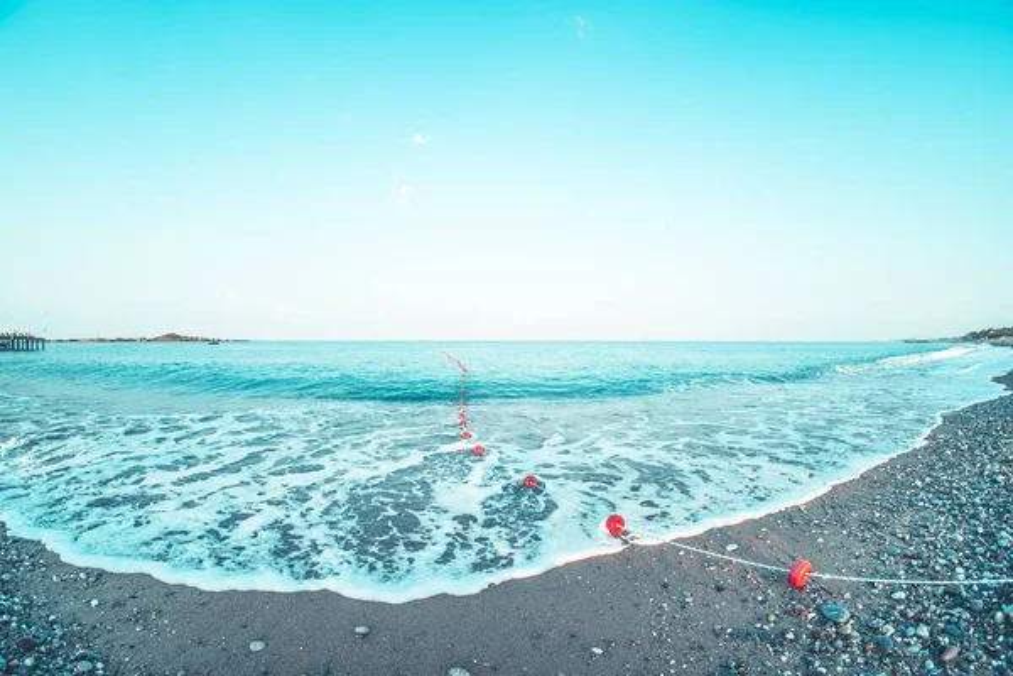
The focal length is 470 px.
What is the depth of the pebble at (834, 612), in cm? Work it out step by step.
Edges: (822, 613), (849, 613)
Physical span ≈ 26.4 cm
Span in the image = 849 - 822 = 27 px
Depth = focal length × physical span / span in the image = 470 × 26.4 / 27 = 459.6 cm
